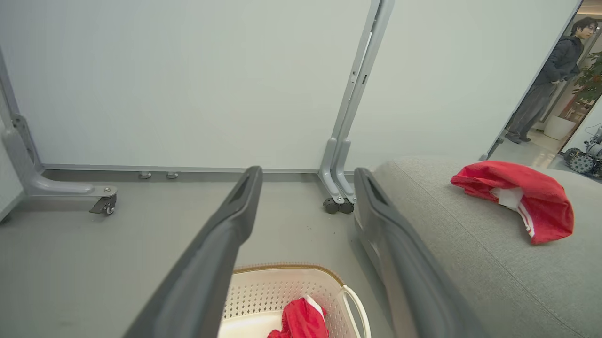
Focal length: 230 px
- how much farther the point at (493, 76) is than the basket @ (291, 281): 521 millimeters
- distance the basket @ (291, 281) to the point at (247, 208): 482 millimeters
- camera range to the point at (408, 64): 863 millimeters
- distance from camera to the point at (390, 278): 71 millimeters
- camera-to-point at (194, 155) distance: 801 millimeters
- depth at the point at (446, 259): 429 millimeters
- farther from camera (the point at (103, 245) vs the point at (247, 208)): The point at (103, 245)
